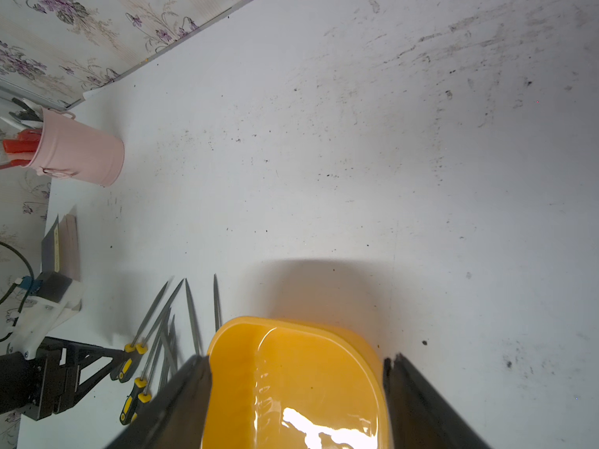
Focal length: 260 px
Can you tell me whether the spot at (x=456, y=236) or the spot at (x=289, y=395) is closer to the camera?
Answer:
spot at (x=456, y=236)
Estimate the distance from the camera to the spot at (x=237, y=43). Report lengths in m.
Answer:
0.376
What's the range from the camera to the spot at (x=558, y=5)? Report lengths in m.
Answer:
0.216
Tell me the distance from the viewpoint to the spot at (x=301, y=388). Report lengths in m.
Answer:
0.266
